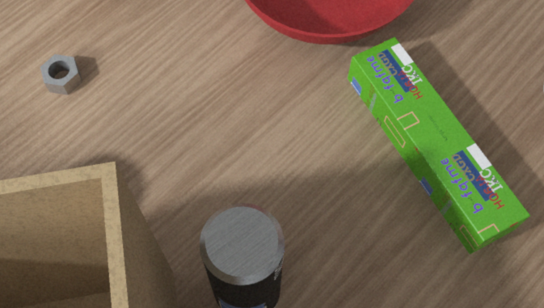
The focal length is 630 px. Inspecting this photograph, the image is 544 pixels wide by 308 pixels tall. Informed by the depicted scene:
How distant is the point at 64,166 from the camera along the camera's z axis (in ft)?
1.808

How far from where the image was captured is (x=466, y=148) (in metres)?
0.520

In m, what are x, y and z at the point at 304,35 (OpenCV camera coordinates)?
(0.028, -0.102, 0.542)

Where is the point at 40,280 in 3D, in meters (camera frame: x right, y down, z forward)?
(-0.166, 0.090, 0.440)

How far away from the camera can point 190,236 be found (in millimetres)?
525

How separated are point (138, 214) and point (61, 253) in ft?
0.236

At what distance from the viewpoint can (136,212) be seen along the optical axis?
35.6cm

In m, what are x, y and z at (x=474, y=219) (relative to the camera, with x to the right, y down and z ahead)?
(0.157, 0.051, 0.494)

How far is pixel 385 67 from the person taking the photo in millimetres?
553

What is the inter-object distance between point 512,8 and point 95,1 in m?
0.415

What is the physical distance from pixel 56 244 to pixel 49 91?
0.243 m

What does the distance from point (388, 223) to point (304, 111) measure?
12.7 cm

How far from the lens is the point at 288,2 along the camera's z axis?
625 mm

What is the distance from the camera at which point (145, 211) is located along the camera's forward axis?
0.534m

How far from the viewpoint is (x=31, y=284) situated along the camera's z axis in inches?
17.50

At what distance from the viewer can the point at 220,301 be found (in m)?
0.456
